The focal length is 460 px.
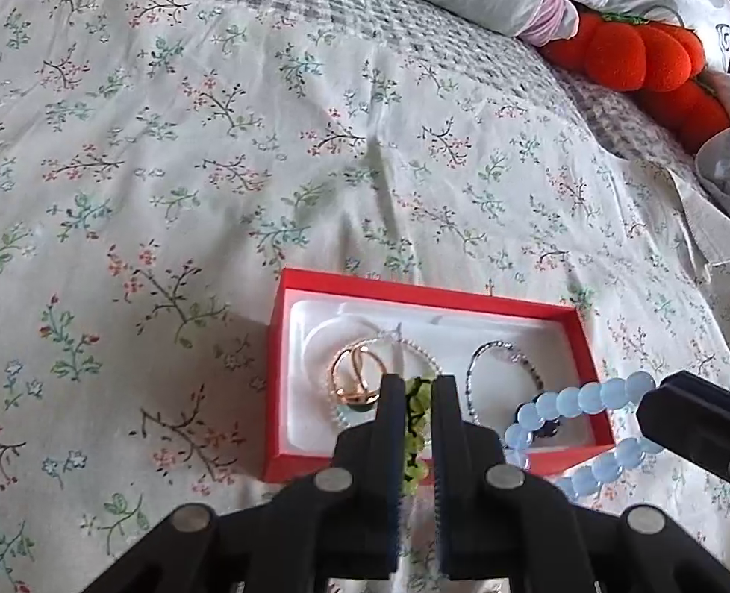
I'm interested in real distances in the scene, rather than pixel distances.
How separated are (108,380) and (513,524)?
0.20 meters

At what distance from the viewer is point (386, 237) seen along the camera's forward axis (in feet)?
1.03

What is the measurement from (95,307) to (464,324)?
203 millimetres

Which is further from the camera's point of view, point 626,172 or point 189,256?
point 626,172

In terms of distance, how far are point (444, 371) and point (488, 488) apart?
6.32 inches

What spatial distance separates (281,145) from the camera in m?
0.36

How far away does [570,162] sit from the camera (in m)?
0.47

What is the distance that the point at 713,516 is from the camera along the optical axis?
0.892 feet

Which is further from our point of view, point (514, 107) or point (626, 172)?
point (626, 172)

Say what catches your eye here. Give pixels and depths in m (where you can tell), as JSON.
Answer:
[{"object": "light blue beaded bracelet", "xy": [585, 403]}, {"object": "red jewelry box", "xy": [279, 373], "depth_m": 0.188}]

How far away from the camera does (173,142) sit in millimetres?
317

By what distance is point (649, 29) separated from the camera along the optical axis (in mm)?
632

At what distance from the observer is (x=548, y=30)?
64.1cm

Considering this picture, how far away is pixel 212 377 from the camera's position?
22.4 cm

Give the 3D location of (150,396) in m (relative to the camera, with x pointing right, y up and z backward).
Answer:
(-0.106, -0.049, -0.205)

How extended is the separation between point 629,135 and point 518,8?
0.875ft

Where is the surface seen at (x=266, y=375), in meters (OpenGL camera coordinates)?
(-0.054, -0.042, -0.242)

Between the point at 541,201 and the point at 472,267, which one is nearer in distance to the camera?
the point at 472,267
